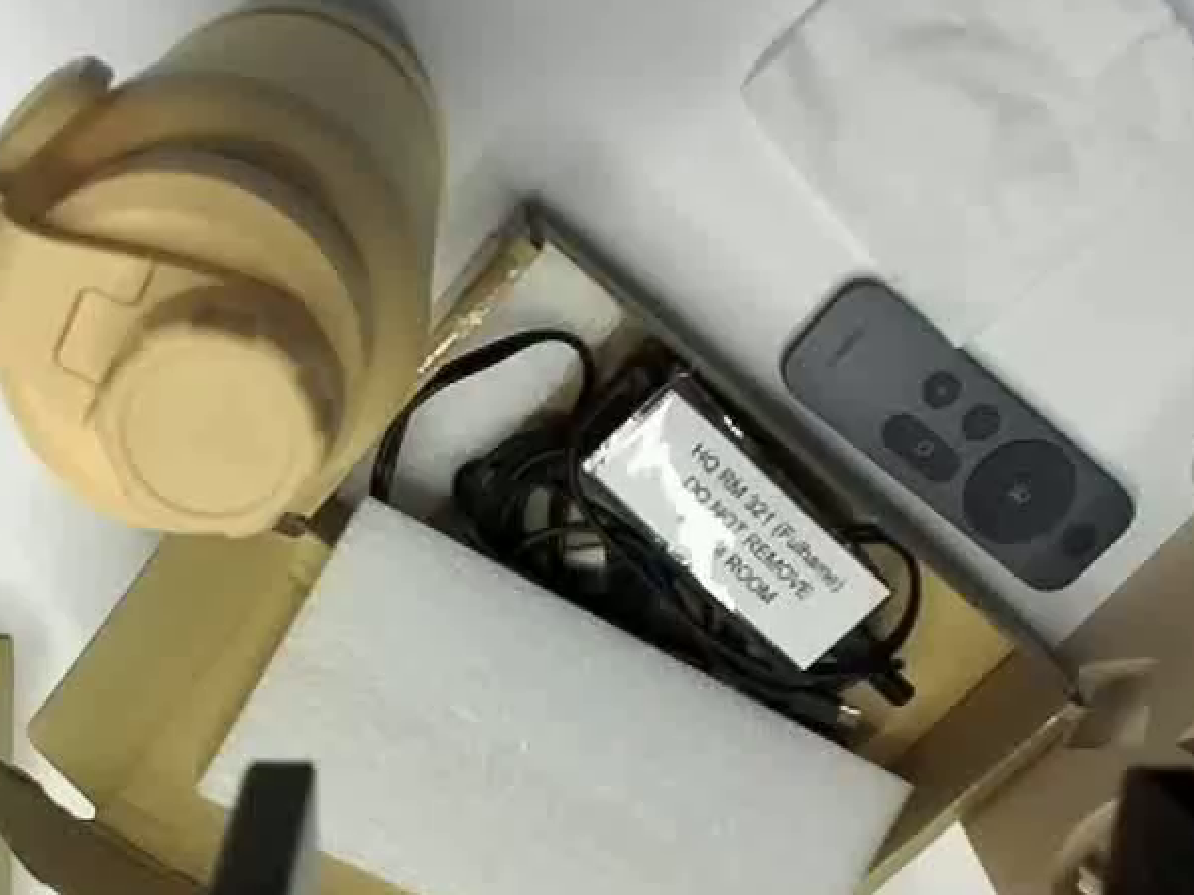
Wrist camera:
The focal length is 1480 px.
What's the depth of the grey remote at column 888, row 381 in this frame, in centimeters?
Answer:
50.5 centimeters, roughly.
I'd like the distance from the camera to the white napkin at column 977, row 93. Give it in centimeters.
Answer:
The depth is 46.7 centimeters.
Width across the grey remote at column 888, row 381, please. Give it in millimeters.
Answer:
That'd be about 46 millimeters.
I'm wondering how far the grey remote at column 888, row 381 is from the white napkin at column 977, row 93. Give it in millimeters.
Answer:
Around 94 millimeters.
